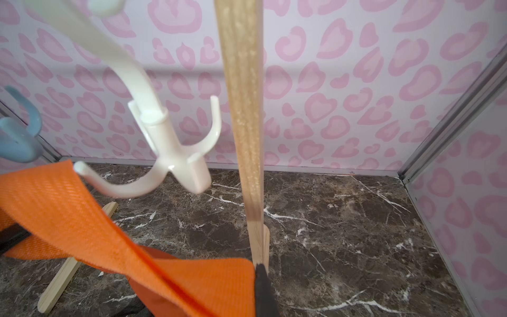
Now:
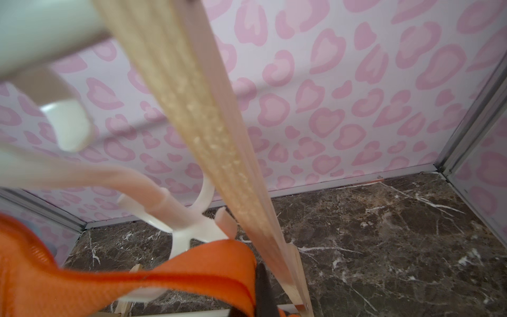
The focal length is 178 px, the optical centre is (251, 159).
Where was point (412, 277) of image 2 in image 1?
[358, 251]
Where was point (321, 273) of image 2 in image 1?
[286, 237]
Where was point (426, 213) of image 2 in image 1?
[381, 206]
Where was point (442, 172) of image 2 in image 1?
[402, 179]
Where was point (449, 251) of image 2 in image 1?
[392, 237]
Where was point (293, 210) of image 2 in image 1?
[273, 183]
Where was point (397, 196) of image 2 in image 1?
[362, 189]
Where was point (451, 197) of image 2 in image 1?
[403, 198]
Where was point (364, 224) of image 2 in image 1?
[330, 205]
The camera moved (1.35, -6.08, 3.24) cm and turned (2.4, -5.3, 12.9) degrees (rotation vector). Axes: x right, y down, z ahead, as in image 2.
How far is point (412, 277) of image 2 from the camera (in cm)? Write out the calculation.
Same point in image 1: (358, 251)
Lens distortion: small, but non-square pixels can throw off triangulation
Depth by eye ≈ 33.2 cm
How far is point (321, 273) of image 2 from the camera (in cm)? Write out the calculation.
Same point in image 1: (286, 237)
Lens distortion: small, but non-square pixels can throw off triangulation
Depth by eye ≈ 37.3 cm
